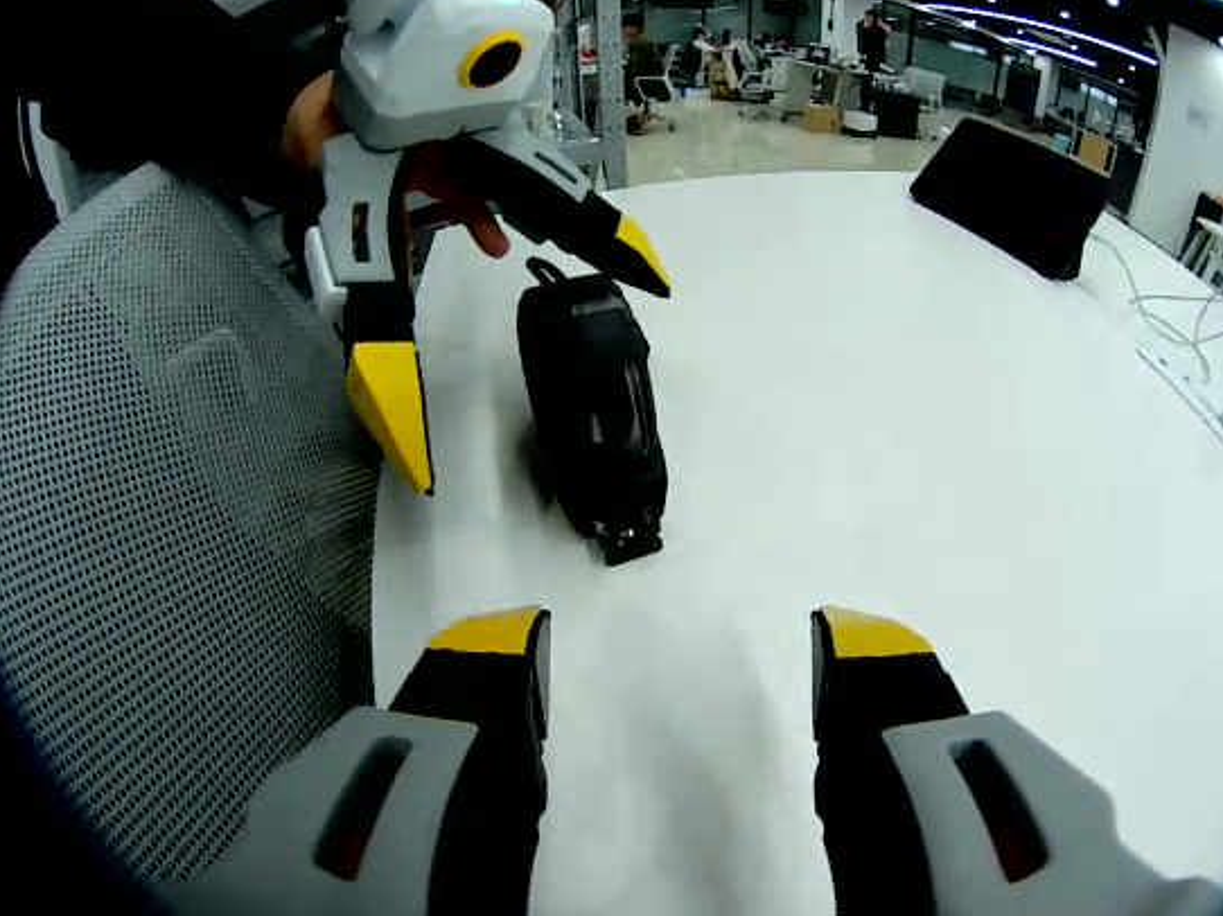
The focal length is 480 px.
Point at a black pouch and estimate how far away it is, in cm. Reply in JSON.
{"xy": [592, 411], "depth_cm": 16.7}
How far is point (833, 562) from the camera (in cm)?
17.9
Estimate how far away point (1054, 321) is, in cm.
31.6
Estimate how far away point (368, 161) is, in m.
0.137
